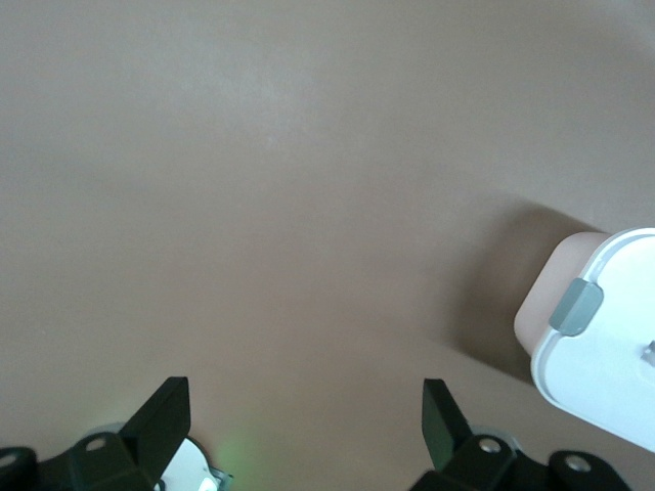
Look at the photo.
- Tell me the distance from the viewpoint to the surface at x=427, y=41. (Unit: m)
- It's about 0.55 m away.
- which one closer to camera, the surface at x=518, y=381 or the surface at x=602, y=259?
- The surface at x=602, y=259 is the nearer one.
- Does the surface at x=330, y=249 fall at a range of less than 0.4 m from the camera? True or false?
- False
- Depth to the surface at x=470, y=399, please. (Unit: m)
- 0.64 m or so.
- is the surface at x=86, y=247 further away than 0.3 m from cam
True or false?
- True
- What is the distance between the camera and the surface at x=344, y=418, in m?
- About 0.66 m.
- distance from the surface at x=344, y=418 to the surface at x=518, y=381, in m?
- About 0.29 m apart.
